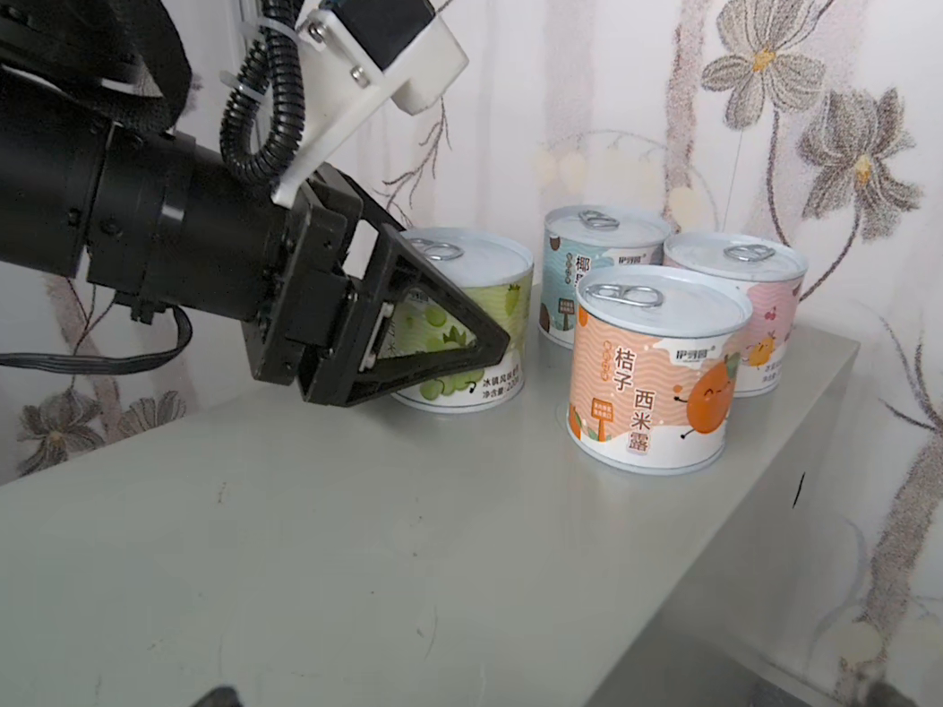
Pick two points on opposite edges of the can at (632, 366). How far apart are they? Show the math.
Real size ~ 6.7 cm
Edges: (572, 357), (735, 382)
Apparent size = sqrt((735 - 572)**2 + (382 - 357)**2) = 165 px
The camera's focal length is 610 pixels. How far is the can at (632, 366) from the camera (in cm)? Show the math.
Depth = focal length * real size / apparent size = 610 * 6.7 / 165 = 24.8 cm
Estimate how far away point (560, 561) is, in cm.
21.1
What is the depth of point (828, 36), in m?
0.446
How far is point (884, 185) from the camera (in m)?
0.456
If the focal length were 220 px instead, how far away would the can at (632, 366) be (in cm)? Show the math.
Depth = focal length * real size / apparent size = 220 * 6.7 / 165 = 8.9 cm
